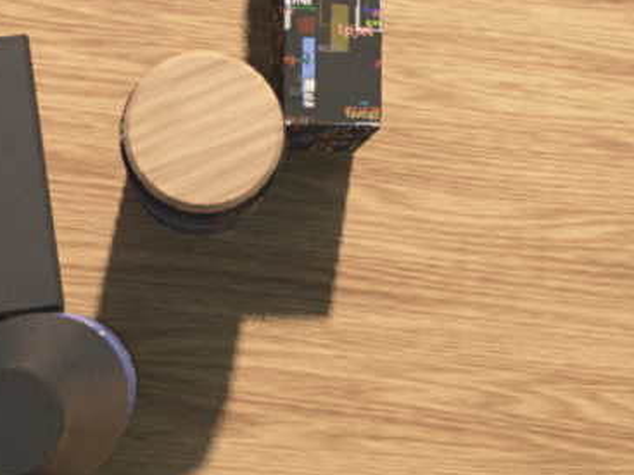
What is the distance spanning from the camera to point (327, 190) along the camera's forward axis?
63.6 cm

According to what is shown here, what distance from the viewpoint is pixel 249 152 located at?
50.5 centimetres

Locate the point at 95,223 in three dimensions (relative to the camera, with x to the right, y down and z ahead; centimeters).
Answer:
(-9.7, -0.6, 62.5)

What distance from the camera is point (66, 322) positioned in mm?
482

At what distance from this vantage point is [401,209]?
0.64 metres

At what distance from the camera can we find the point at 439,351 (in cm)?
63.7

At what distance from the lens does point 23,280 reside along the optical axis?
23.86 inches

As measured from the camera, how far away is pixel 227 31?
63.5 cm

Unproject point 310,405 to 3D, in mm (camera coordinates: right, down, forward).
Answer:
(-3, 74, 630)

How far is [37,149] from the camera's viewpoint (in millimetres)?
610

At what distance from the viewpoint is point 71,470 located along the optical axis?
0.47 meters
